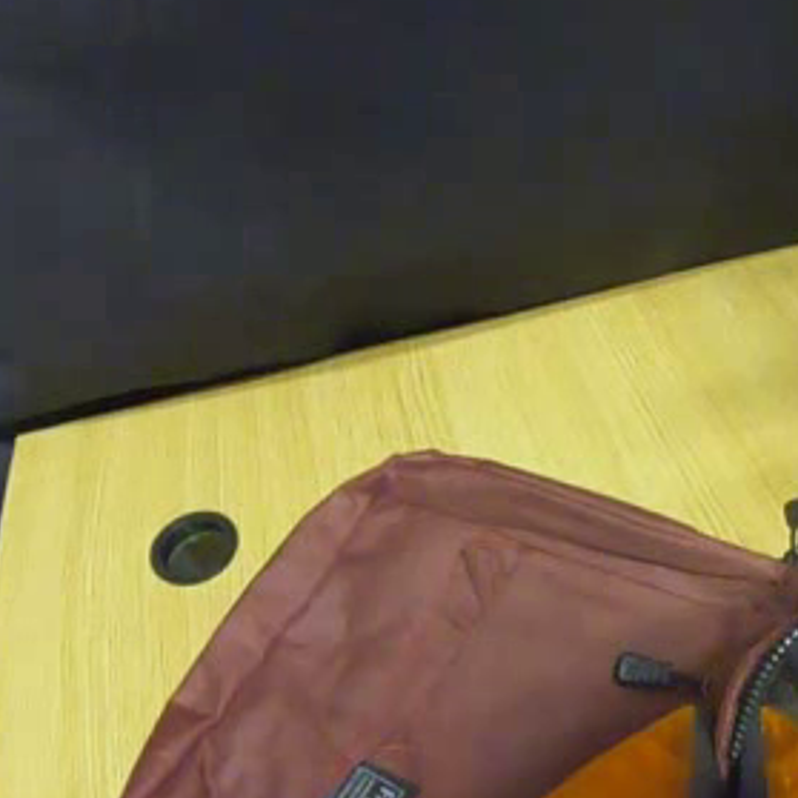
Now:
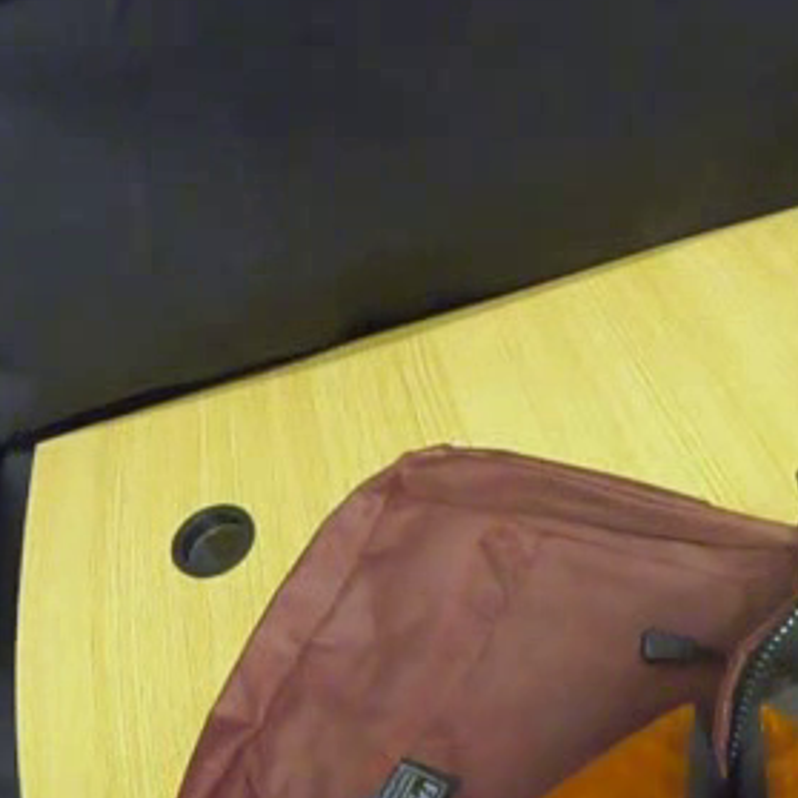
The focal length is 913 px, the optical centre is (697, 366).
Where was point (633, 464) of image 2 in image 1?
[627, 493]
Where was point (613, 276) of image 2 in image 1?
[617, 300]
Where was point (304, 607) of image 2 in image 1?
[275, 601]
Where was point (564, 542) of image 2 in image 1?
[559, 569]
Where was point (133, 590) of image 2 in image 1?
[107, 592]
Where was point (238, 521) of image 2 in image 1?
[220, 530]
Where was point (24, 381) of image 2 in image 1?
[9, 371]
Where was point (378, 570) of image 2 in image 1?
[355, 572]
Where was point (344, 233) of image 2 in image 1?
[349, 240]
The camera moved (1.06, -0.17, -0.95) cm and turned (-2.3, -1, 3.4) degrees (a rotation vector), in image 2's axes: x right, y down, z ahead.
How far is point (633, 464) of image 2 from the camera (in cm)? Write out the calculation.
Match in image 1: (627, 493)
Lens distortion: too large to triangulate
Estimated depth ≈ 53.2 cm
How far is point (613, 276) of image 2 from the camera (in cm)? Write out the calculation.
Match in image 1: (617, 300)
Lens distortion: too large to triangulate
Estimated depth ≈ 65.1 cm
